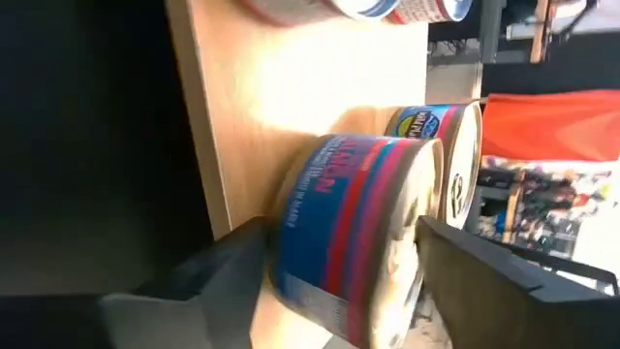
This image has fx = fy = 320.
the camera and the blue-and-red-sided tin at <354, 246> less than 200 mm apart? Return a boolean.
True

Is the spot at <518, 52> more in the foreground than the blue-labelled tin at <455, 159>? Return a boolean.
False

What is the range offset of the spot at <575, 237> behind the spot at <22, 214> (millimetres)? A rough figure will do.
Approximately 3796 mm.

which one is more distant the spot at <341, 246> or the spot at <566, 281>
It would be the spot at <341, 246>.

